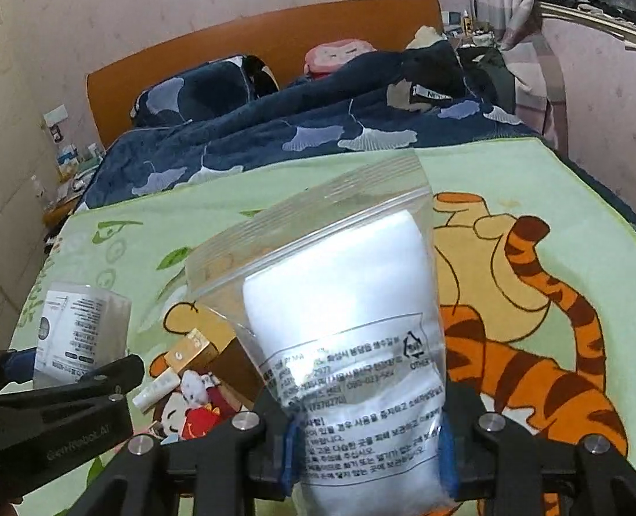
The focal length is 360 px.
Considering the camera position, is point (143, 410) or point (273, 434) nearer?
point (273, 434)

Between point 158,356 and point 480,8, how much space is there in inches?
82.47

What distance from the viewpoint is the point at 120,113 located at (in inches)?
62.37

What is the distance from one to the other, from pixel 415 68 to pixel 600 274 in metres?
1.167

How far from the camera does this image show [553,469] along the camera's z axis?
0.190ft

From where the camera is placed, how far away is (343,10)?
1459mm

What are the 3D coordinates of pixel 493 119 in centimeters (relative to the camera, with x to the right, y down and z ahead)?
(62.1, -51.0, 110.9)

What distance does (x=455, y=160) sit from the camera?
92.0 centimetres

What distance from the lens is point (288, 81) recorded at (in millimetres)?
1621

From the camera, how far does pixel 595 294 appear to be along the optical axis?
1.690 feet

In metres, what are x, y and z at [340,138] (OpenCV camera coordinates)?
(0.068, -0.388, 1.119)

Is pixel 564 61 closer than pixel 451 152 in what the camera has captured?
No

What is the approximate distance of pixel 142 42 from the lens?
4.689ft

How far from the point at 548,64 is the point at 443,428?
167.3 cm

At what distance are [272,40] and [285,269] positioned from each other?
1.782 m

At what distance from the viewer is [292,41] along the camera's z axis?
151.8 centimetres

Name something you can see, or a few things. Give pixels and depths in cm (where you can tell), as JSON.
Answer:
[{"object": "tube", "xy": [157, 392], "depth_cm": 54.0}, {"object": "swab box", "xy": [79, 328], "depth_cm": 15.7}, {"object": "small plush toy", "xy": [195, 409]}, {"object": "cardboard box", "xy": [216, 356]}]

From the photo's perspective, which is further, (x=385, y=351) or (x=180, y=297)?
(x=180, y=297)
